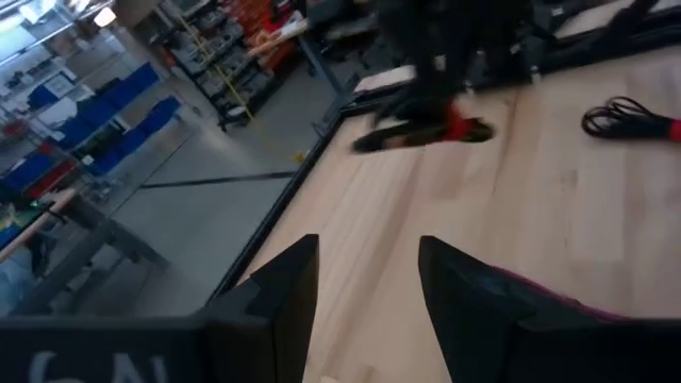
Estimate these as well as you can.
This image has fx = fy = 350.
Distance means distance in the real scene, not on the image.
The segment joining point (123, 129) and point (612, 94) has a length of 199.6 in.
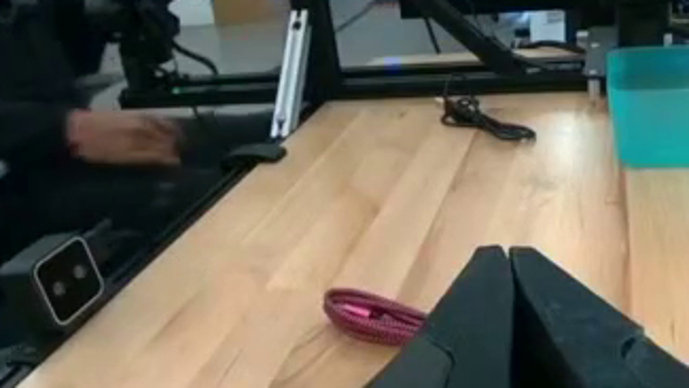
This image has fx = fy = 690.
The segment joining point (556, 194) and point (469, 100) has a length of 8.9 in.
